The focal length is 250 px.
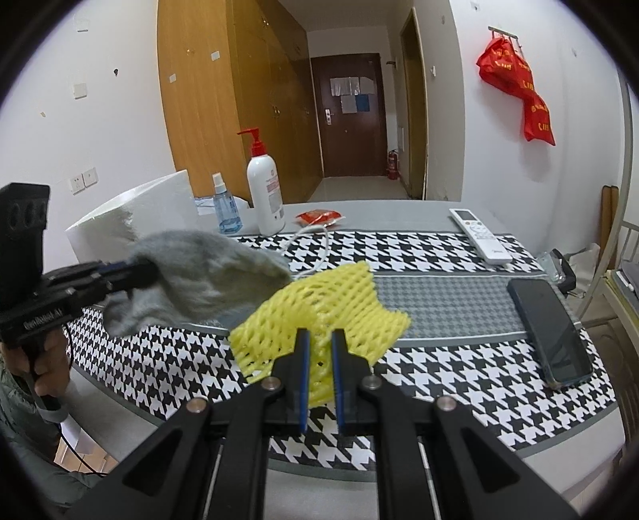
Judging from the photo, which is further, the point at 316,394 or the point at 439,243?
the point at 439,243

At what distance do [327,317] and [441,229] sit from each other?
0.366m

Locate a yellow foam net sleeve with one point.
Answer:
[319, 308]

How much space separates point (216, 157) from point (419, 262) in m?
1.508

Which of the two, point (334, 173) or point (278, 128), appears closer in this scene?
point (278, 128)

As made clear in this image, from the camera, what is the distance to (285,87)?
187.8 cm

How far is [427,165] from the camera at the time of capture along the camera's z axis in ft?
5.835

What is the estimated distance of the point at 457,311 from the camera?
9.49 inches

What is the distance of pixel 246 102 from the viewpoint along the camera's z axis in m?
1.258

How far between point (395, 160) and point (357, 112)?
0.944m

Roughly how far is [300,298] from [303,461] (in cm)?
12.3

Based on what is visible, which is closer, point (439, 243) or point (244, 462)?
point (244, 462)

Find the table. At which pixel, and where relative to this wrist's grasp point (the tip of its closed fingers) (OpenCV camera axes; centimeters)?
[443,379], offset (10.7, 5.7, 5.0)

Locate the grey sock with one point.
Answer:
(199, 275)

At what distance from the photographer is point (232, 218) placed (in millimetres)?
477

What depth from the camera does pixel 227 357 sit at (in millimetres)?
228

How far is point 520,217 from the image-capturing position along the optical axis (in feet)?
3.629

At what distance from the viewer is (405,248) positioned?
1.176 feet

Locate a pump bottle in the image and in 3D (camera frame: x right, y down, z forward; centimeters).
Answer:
[264, 192], at (-9.5, -13.7, 39.7)

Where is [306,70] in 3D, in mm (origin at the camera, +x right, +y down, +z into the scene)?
(-190, -2804, 2551)

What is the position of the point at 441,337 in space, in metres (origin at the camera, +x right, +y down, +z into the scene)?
(0.122, 0.065, 0.218)
